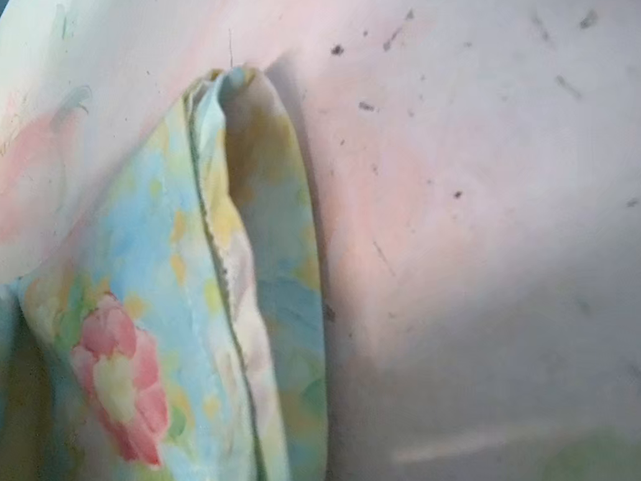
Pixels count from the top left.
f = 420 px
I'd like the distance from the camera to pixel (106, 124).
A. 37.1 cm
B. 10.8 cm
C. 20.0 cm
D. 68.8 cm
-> C.
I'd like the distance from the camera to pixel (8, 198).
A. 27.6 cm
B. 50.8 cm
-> A.
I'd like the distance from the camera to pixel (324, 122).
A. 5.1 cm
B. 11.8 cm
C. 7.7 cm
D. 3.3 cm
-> B.
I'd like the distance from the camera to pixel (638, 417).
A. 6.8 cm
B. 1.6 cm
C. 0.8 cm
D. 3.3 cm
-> A.
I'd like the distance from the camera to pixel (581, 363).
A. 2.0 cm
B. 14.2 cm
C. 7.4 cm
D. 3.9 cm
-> C.
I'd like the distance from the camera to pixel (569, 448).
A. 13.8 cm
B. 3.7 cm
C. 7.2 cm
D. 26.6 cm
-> C.
